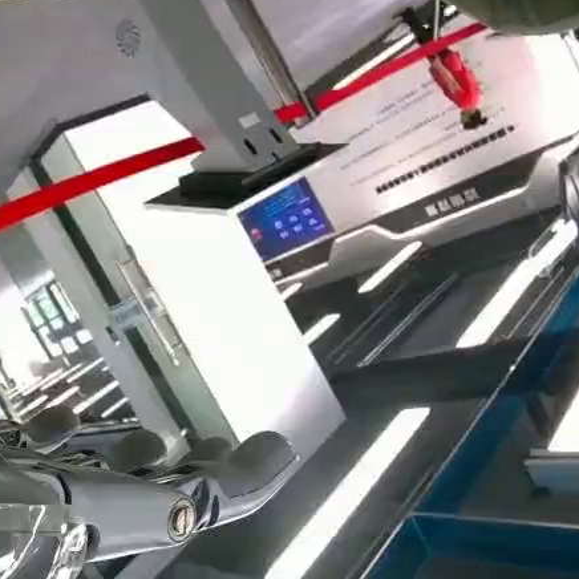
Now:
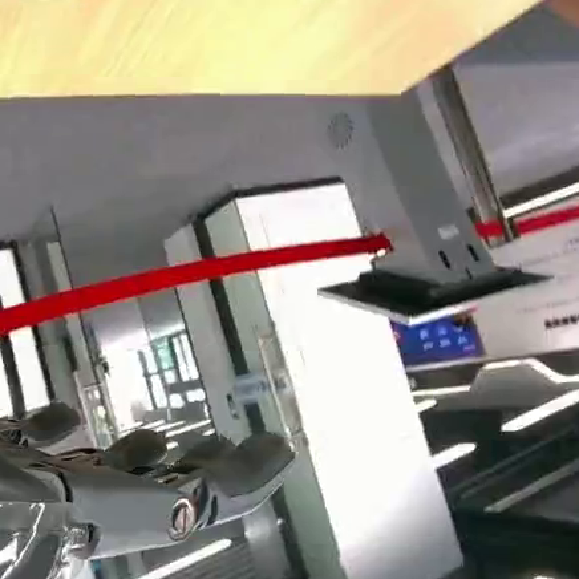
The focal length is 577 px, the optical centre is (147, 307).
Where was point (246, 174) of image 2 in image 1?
[62, 106]
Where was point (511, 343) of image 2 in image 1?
[353, 214]
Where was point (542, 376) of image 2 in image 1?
[383, 237]
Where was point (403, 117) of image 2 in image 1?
[184, 14]
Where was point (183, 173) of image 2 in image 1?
[1, 116]
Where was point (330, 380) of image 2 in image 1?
[196, 289]
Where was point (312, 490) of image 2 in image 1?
[204, 394]
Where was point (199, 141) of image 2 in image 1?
[6, 78]
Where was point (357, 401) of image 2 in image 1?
[226, 302]
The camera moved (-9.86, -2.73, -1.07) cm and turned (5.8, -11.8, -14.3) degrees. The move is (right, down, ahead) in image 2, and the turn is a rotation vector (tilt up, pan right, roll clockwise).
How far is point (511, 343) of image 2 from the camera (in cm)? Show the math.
Same point in image 1: (353, 214)
Lens distortion: small
Without the rotation = (353, 214) rotated by (-5.8, 11.8, 14.3) degrees = (508, 341)
Parallax in x = 508 − 511 = -3 px, too small to triangulate
Estimated depth ≈ 792.6 cm
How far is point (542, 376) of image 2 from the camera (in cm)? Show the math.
Same point in image 1: (383, 237)
Lens distortion: small
Without the rotation = (383, 237) rotated by (-5.8, 11.8, 14.3) degrees = (539, 374)
Parallax in x = 539 − 542 = -3 px, too small to triangulate
Estimated depth ≈ 756.0 cm
